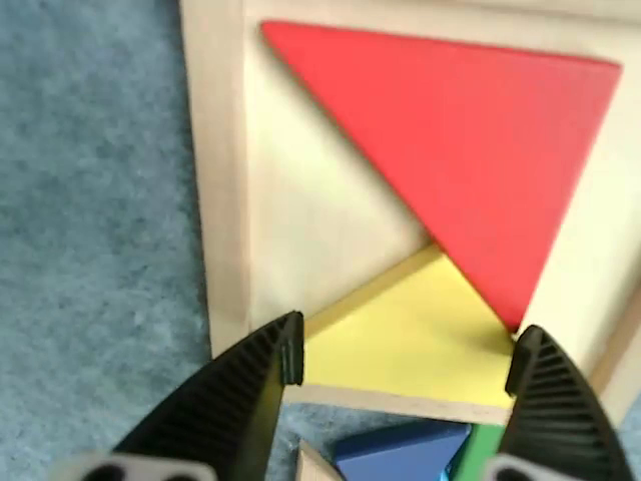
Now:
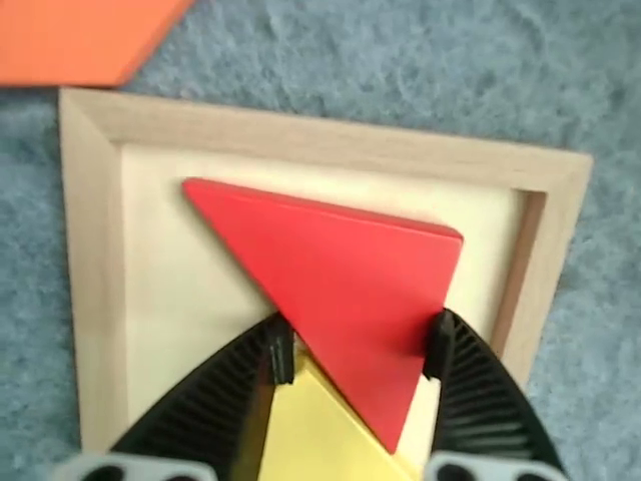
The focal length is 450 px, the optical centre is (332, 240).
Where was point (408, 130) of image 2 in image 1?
out of view
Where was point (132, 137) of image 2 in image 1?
out of view
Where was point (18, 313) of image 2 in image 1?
[128, 179]
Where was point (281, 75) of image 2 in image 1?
out of view
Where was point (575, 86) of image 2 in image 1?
out of view
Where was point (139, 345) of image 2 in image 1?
[257, 221]
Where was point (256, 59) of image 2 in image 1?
out of view
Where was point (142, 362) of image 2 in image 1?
[259, 240]
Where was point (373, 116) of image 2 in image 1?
out of view
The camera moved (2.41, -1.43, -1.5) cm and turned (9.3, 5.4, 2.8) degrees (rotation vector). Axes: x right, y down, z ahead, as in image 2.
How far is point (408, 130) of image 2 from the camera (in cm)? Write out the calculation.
Same point in image 1: out of view, so can't triangulate
Depth ≈ 11.1 cm
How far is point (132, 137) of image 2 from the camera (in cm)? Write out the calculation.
Same point in image 1: out of view, so can't triangulate
Depth ≈ 10.7 cm
